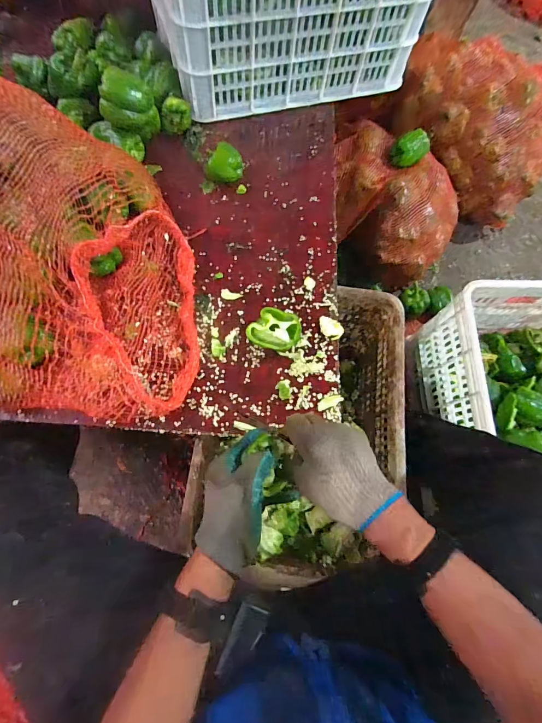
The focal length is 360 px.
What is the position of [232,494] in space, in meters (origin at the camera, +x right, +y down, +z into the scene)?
(-0.042, 0.144, 0.391)

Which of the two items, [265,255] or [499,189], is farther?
[499,189]

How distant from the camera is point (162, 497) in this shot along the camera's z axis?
0.805m

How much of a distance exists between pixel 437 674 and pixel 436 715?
0.109 feet

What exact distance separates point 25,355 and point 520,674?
0.582 meters

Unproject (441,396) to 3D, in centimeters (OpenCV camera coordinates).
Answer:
(35.3, 7.2, 74.2)

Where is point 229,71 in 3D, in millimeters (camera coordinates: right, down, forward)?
(-78, -548, 682)

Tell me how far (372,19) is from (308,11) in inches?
5.27

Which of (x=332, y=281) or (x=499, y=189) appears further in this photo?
(x=499, y=189)

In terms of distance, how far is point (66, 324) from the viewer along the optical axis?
494 millimetres

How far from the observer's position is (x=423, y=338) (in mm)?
814

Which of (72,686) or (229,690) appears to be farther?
(72,686)

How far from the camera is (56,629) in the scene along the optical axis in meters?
0.397

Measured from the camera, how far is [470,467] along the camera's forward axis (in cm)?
53.4

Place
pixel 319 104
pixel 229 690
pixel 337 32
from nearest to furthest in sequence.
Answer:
pixel 229 690 → pixel 337 32 → pixel 319 104

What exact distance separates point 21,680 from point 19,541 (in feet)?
0.461

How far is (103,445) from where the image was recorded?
33.12 inches

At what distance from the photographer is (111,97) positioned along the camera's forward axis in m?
0.597

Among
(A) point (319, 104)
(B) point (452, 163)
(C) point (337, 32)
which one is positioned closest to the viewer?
(C) point (337, 32)

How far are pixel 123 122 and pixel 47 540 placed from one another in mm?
657

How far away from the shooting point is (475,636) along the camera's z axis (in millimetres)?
314

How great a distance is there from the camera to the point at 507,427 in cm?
68.3

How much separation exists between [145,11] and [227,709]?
1.184 m
